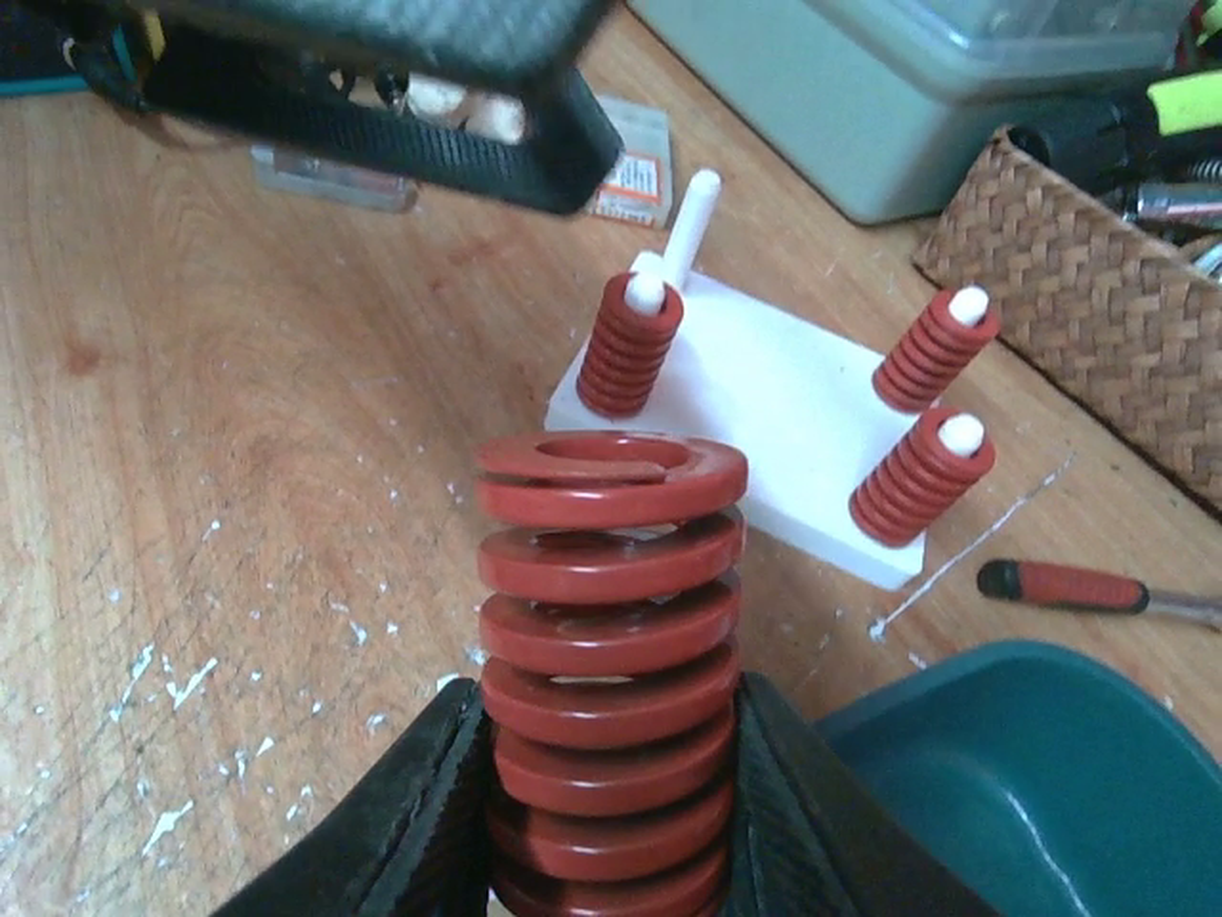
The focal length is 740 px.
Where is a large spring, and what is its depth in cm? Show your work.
Pixel: (608, 619)
Endpoints: (484, 674), (737, 674)
Span in the image = 737 - 484 = 253 px
Real span ≈ 2.7 cm
Distance from the camera = focal length × real span / span in the image = 740 × 2.7 / 253 = 7.9 cm
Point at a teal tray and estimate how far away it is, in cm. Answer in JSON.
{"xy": [1054, 784], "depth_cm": 23.2}
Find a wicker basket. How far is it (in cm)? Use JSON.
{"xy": [1110, 314], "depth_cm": 36.2}
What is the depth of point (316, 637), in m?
0.231
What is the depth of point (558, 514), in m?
0.067
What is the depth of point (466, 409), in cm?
30.0
